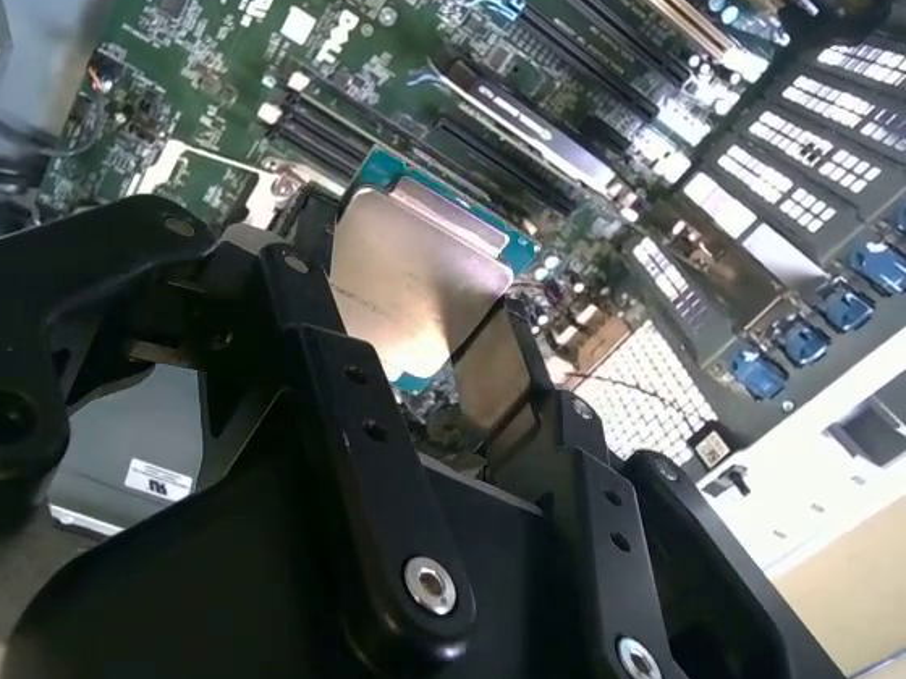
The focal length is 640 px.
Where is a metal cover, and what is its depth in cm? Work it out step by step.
Location: (414, 286)
Opposite edges: (342, 220), (471, 332)
Apparent span = sqrt((471 - 342)^2 + (332 - 220)^2) = 171 px
Actual span: about 4.1 cm
Depth = focal length * actual span / apparent span = 640 * 4.1 / 171 = 15.3 cm
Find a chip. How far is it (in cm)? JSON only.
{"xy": [170, 0], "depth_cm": 28.9}
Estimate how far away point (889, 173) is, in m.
0.242
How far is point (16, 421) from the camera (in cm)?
6.5
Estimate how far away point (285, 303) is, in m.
0.099
